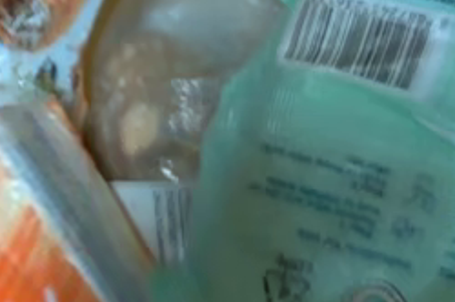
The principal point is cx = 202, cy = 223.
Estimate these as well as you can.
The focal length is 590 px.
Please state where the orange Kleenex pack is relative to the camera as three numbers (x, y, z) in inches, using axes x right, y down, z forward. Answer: (-1.6, 0.3, 4.7)
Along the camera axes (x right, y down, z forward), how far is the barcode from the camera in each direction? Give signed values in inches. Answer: (1.2, -1.3, 4.3)
